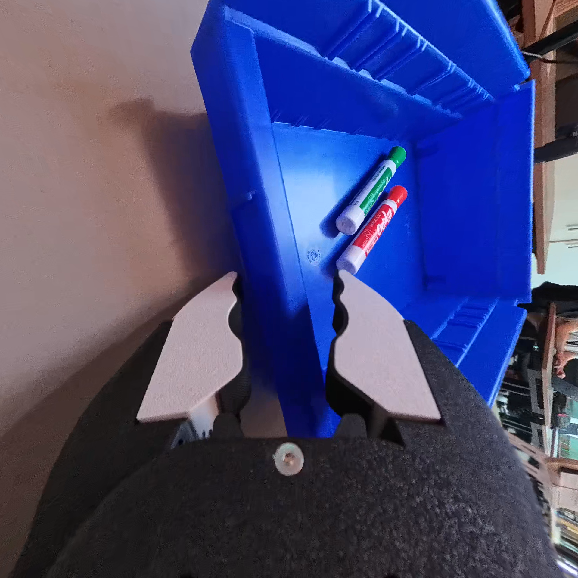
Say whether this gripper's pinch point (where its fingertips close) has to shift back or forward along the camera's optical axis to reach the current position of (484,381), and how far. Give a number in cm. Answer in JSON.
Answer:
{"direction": "forward", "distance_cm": 2.1}

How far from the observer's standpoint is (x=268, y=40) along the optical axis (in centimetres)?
9.5

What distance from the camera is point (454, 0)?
10.6 cm

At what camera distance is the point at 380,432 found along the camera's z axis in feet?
0.212

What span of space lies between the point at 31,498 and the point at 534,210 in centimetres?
198.7

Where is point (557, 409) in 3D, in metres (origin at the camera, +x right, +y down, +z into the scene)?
(3.251, 1.461, 2.931)

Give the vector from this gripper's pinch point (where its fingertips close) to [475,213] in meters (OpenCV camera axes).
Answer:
(0.207, -0.075, 0.125)

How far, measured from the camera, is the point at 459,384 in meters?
0.068

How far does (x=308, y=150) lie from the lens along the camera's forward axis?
0.175 m

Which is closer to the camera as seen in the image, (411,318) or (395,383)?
(395,383)

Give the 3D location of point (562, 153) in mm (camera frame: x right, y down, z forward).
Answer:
(451, -223, 400)

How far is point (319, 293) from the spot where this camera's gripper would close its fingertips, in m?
0.054

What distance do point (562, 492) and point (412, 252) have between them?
67.1cm

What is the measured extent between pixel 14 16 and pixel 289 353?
163 millimetres

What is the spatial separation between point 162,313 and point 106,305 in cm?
2.3

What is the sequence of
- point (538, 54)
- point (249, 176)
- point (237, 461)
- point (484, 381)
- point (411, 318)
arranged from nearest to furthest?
point (237, 461) → point (249, 176) → point (484, 381) → point (411, 318) → point (538, 54)

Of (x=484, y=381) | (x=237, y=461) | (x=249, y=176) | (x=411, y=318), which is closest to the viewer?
(x=237, y=461)

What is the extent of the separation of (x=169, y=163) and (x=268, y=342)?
102 mm

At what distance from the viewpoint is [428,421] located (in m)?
0.060

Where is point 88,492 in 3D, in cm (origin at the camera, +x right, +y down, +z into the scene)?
(-4.0, 4.0, 4.8)

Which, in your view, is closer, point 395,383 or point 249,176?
point 395,383

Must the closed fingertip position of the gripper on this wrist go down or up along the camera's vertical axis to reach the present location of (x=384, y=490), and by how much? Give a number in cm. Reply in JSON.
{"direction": "down", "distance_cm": 4.6}

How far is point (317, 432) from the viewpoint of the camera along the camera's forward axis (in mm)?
120

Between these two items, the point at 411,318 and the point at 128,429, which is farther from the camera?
the point at 411,318

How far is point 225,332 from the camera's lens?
8.6cm

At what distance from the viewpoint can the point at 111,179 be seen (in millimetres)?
106

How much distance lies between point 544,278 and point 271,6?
19.327ft
